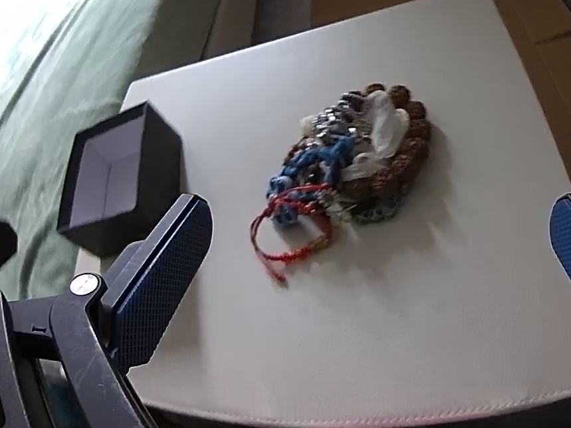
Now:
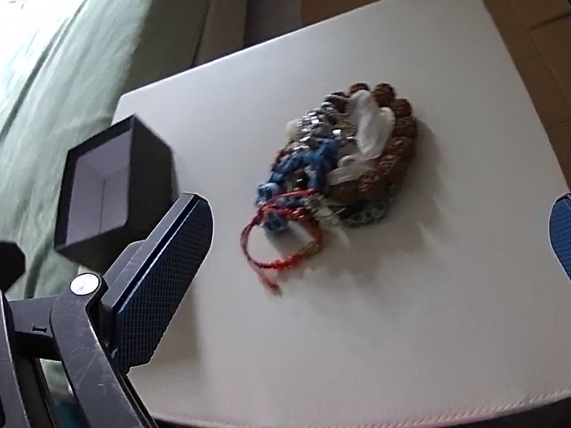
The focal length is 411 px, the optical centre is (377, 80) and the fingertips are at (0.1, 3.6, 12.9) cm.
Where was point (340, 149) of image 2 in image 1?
[354, 147]
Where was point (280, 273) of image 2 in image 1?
[287, 266]
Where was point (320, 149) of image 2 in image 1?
[336, 145]
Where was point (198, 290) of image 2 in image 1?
[203, 280]
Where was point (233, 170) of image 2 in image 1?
[244, 163]
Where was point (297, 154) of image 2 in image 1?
[311, 149]
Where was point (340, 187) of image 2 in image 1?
[354, 183]
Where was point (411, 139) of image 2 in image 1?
[425, 140]
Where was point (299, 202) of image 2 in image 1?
[312, 196]
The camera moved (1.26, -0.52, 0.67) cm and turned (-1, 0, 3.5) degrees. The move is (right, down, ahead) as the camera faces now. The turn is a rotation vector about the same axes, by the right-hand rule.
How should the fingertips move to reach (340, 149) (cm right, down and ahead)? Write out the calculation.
Same point in image 1: (354, 147)
Lens distortion: small
With the camera's turn undone = (354, 147) rotated by (1, 0, -3.5) degrees = (358, 141)
Shift in x = 358 - 340 = 18 px
Pixels from centre = 358 - 377 = -19 px
Depth = (focal length × move right - pixels from centre × move ahead) / shift = (411 × 1.26 - (-19) × 0.67) / 18 = (517.86 - (-12.73)) / 18 = 530.59 / 18 = 29.5 cm
Right of the camera ≈ -2.7 cm
Down from the camera ≈ 5.1 cm
From the fingertips = (right, down, depth) - fingertips = (-2.7, 5.1, 29.5) - (0.1, 3.6, 12.9) = (-2.8, 1.5, 16.6) cm
Between the fingers? no
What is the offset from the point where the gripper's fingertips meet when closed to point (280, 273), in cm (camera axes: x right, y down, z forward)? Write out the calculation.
Same point in image 1: (287, 266)
Lens distortion: too large to triangulate
Estimated depth ≈ 25.8 cm
Right of the camera ≈ -6.8 cm
Down from the camera ≈ 13.5 cm
From the fingertips = (right, down, depth) - fingertips = (-6.8, 13.5, 25.8) - (0.1, 3.6, 12.9) = (-6.9, 9.9, 12.9) cm
Between the fingers? no
